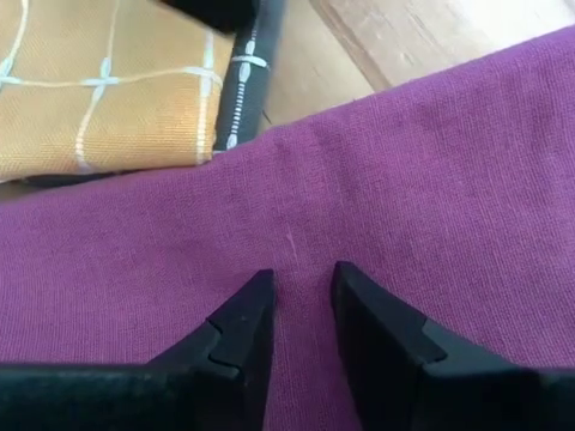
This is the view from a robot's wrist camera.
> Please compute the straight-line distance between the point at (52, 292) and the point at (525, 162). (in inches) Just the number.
5.3
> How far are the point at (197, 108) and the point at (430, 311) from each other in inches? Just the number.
3.3
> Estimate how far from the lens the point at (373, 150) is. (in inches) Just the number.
4.2
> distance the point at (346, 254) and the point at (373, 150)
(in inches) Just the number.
1.2
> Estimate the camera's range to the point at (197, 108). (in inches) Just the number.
4.4
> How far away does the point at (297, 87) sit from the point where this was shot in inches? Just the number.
4.6
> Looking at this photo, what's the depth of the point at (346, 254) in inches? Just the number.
4.1
